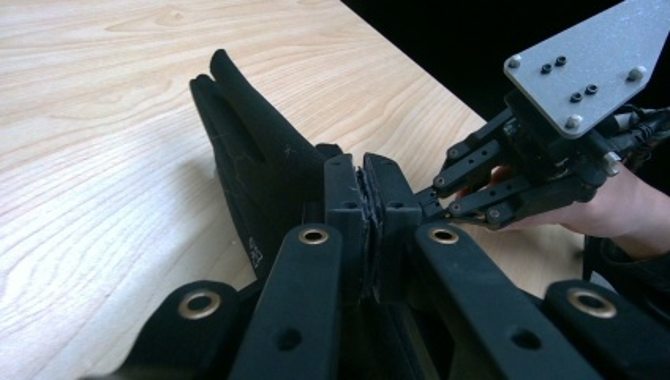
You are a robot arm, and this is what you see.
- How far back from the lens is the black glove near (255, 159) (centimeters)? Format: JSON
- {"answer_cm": 16.3}
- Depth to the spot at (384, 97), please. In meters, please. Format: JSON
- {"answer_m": 0.360}
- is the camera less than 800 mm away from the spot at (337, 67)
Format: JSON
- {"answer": true}
